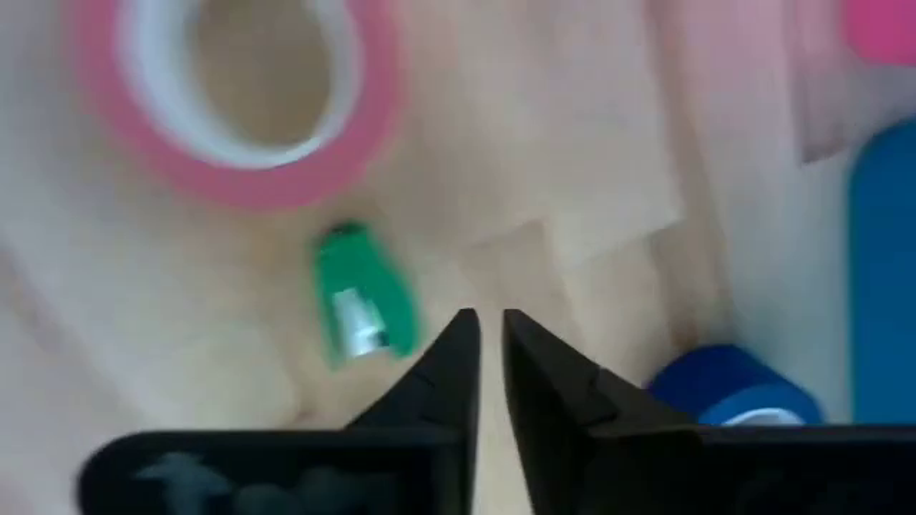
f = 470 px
The off-center distance of the pink tape roll near (235, 99) from the gripper centerline is 6.6 cm to the left.
In my own camera frame, to point at the blue tape roll near (730, 389) I have to go down.
The gap between the jaw tips and the small green stapler near (358, 299) is about 4.0 cm.
In the left-right direction, the blue tape roll near (730, 389) is displaced from the claw by 7.8 cm to the right.
The axial distance from the jaws to the blue tape roll near (730, 389) is 2.9 cm.
The forward distance from the fingertips along the gripper's pointing direction to the pink tape roll near (235, 99) is 2.6 cm.
To point straight at the pink tape roll near (235, 99), the robot's hand shifts in its camera picture up.
